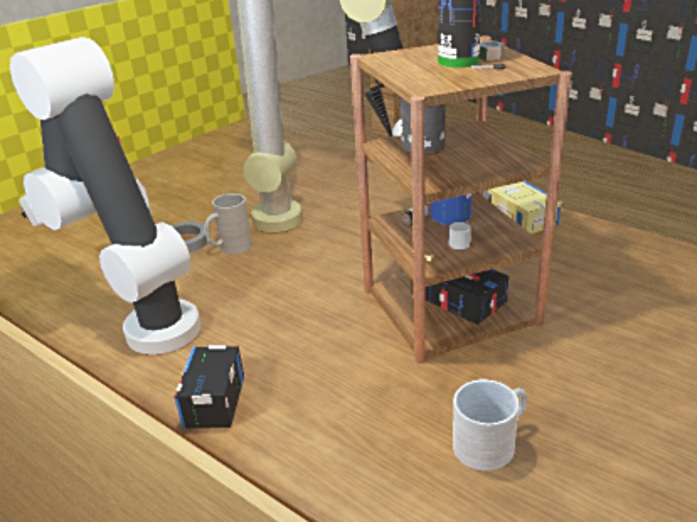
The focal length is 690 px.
the mug seen at (229, 224) distance from lens = 1.51 m
3D dist the box seen at (209, 388) to the mug seen at (229, 224) = 0.52 m
extra depth of point (266, 85) over the box seen at (209, 388) = 0.39 m
measured depth of point (162, 307) = 1.25 m
camera-nearest of point (302, 347) and point (490, 460) = point (490, 460)
3D dist point (445, 335) to point (490, 460) = 0.30 m
camera proximity point (224, 234) vs point (445, 335) = point (445, 335)
lens-to-point (199, 234) distance = 1.58 m
